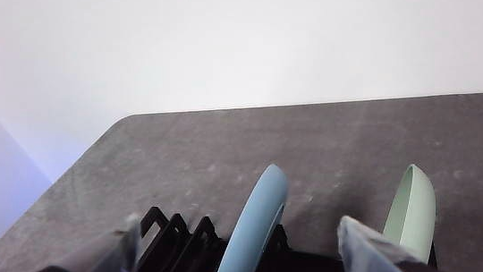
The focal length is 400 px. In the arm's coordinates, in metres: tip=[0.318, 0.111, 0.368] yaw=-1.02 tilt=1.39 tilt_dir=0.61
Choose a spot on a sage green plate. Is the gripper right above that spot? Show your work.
Sage green plate: at (414, 215)
Going straight down, the gripper lands: below the image
Error right in the image ≈ 0.095 m
Error up in the image ≈ 0.142 m
Image right, in the arm's axes = (cos(yaw), sin(yaw)) = (cos(-1.02), sin(-1.02)) = (0.523, -0.852)
Image up, in the arm's axes = (-sin(yaw), cos(yaw)) = (0.852, 0.523)
Move = error right × image right + error up × image up = 0.095 × (0.523, -0.852) + 0.142 × (0.852, 0.523) = (0.171, -0.007) m
Goal = tip + move = (0.318, 0.111) + (0.171, -0.007) = (0.489, 0.104) m
Distance to move = √(0.171² + (-0.007)²) = 0.171 m
Lined up (within 0.02 m)? 0.171 ≥ 0.02, so no
